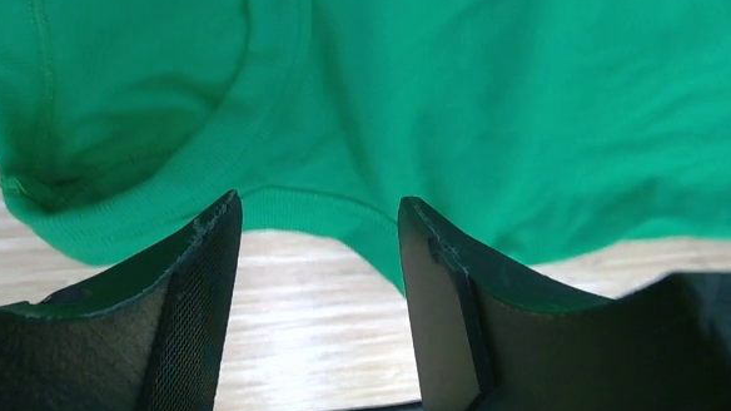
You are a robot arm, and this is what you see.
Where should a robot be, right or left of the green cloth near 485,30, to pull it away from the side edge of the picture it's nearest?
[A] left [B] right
A
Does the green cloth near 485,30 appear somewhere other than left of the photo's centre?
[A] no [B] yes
B
